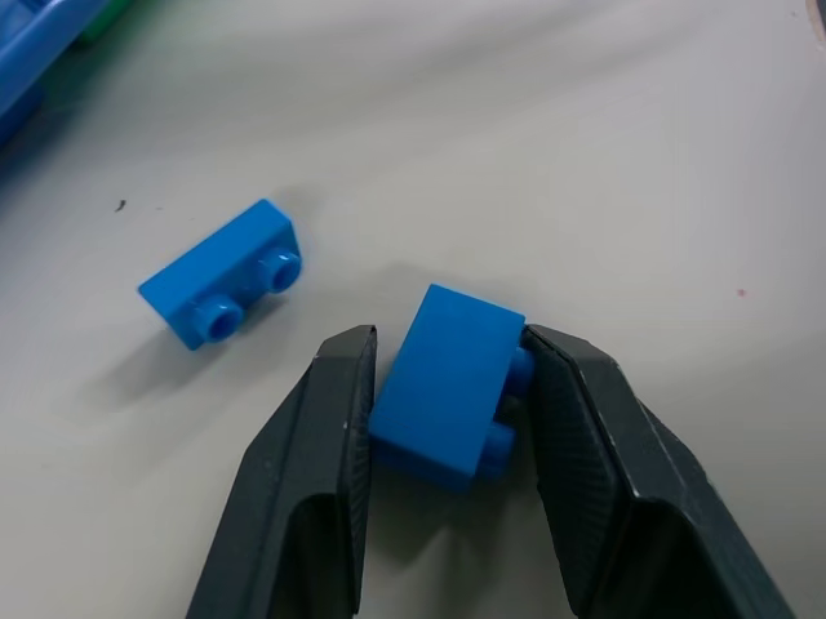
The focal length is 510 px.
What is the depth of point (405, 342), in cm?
9.4
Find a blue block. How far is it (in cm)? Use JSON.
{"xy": [451, 383], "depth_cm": 8.8}
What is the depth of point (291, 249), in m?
0.11
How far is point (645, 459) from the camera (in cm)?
6.3
